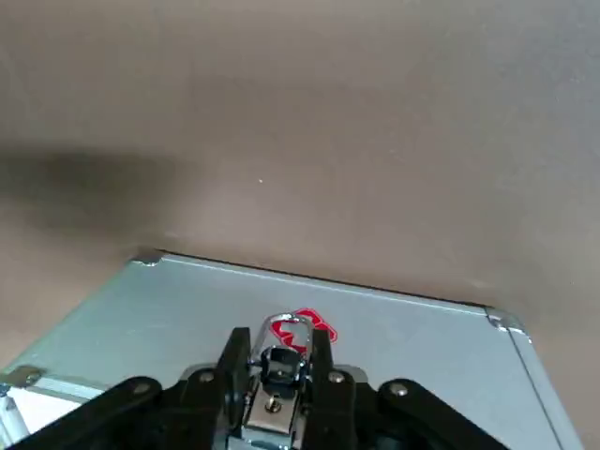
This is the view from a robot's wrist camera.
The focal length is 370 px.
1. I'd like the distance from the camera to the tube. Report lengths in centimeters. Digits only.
Not visible.
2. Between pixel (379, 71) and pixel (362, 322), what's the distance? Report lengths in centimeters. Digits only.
13.1
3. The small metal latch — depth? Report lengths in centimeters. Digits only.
14.2
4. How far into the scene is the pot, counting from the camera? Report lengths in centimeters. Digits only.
Not in frame.
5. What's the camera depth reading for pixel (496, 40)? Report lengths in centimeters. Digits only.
16.3
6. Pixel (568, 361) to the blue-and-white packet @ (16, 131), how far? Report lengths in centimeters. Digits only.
Not in view.
